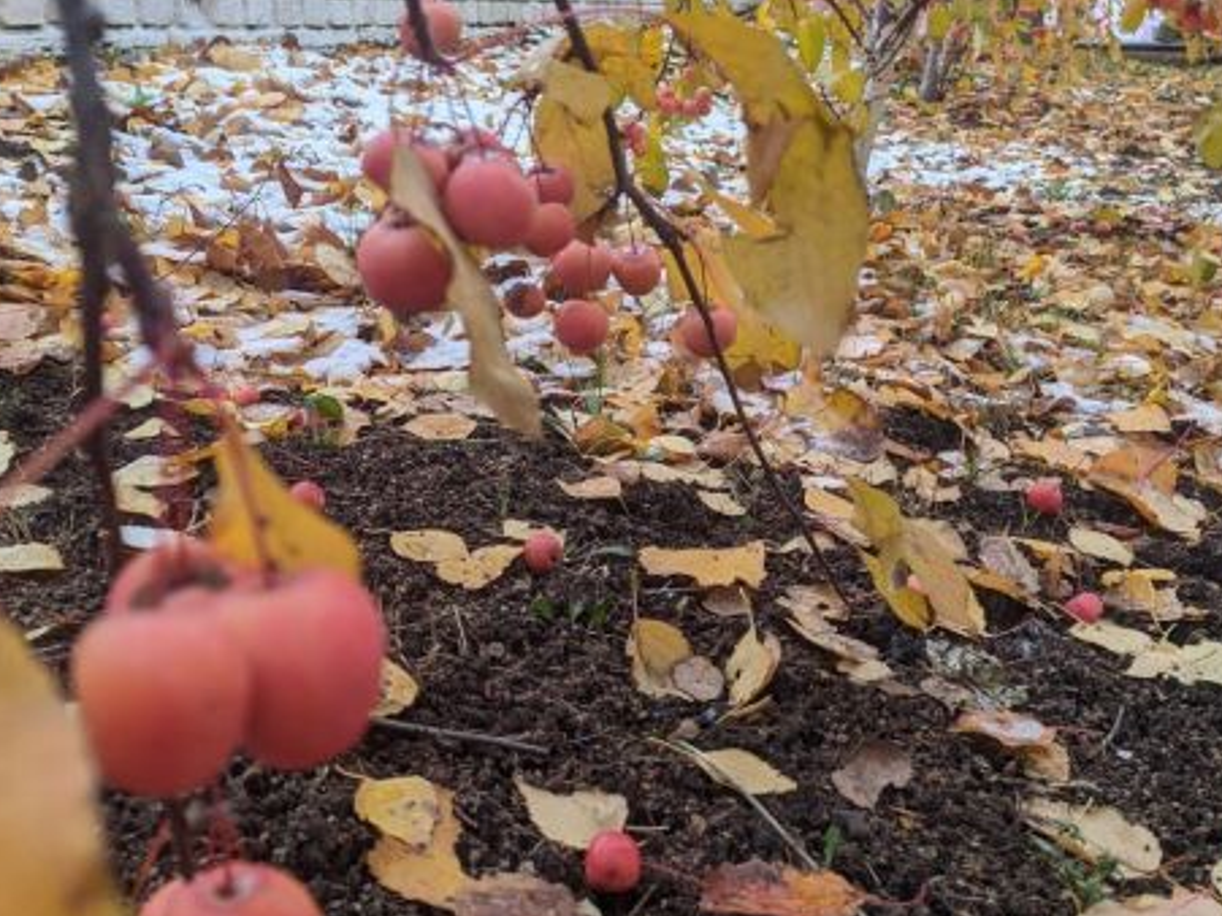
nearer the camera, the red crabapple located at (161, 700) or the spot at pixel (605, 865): The red crabapple located at (161, 700)
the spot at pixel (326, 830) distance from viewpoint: 47 cm
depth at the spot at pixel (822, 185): 35 cm
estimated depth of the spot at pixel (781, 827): 50 cm
